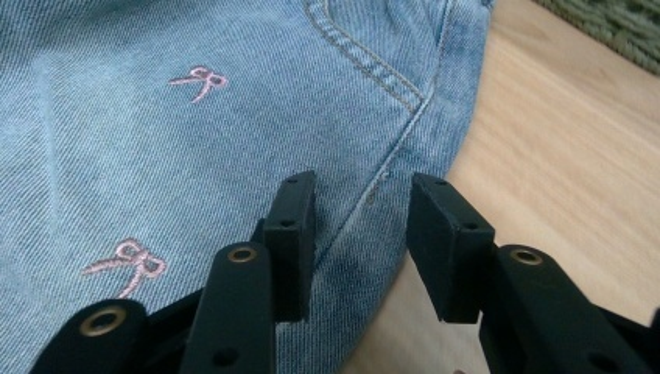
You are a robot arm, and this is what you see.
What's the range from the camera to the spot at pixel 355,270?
~11.0 cm

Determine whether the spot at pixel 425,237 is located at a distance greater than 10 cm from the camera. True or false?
false

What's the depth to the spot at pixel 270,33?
~14.5 cm

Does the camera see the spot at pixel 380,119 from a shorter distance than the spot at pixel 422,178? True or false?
false

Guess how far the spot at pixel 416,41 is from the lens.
~15.5 cm

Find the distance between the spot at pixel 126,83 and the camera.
~12.8 cm

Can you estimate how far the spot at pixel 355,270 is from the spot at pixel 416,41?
~10.9 cm

